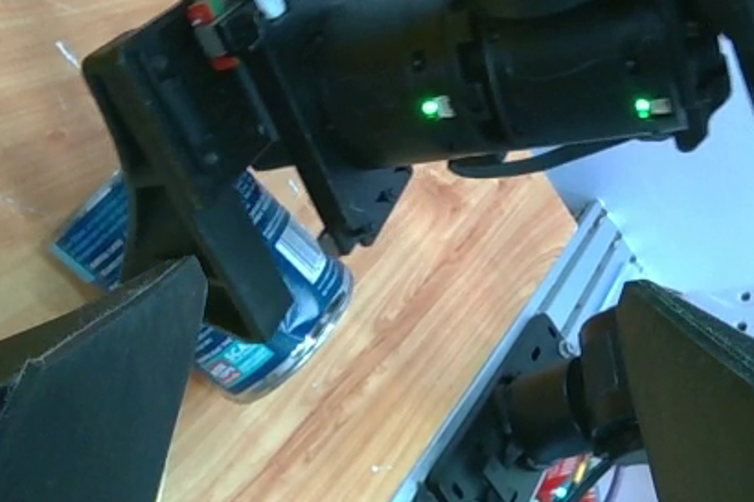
Query: What's the camera depth reading for the blue-labelled can at pixel (x=247, y=368)? Measure in centimetres.
Result: 30.4
Query: how much do we shift the wrist sideways to center the fingers on the blue-labelled can at pixel (x=247, y=368)
Measure in centimetres. Use signs: + is right.
Result: -7.0
